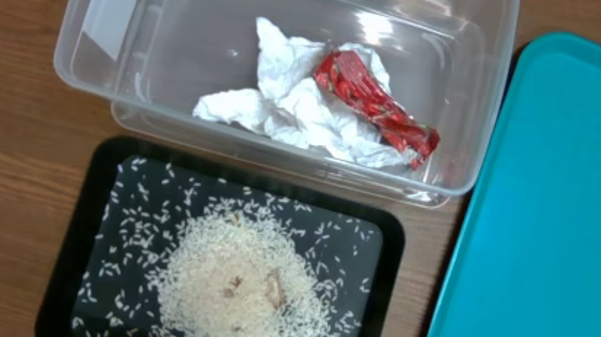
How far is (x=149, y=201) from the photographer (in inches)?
16.87

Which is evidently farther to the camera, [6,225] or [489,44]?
[6,225]

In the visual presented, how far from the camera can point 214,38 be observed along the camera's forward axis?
454 mm

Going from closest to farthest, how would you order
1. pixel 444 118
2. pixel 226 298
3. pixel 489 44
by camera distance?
1. pixel 489 44
2. pixel 226 298
3. pixel 444 118

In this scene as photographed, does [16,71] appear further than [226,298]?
Yes

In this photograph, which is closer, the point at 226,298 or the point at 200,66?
the point at 226,298

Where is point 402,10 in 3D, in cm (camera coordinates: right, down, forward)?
(9.8, -15.1, 45.8)

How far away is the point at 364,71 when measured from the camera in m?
0.409

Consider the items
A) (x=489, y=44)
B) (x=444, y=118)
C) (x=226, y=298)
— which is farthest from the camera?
(x=444, y=118)

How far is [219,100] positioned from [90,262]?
181mm

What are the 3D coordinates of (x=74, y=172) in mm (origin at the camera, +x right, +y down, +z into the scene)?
(-202, 4, 434)

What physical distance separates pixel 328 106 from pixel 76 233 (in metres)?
0.243

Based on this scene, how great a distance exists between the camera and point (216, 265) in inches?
16.60

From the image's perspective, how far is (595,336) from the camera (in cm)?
42.7

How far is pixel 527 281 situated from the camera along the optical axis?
43.3cm

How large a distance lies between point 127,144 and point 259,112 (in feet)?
0.412

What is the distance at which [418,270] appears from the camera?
0.433 m

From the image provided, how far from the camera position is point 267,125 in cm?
38.8

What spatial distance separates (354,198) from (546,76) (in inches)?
9.12

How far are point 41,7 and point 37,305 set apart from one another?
0.890 ft

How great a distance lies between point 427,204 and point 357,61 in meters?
0.147

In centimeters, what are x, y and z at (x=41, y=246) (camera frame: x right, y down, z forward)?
(-22.7, 6.9, 42.3)

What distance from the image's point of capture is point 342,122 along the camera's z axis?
1.294 feet
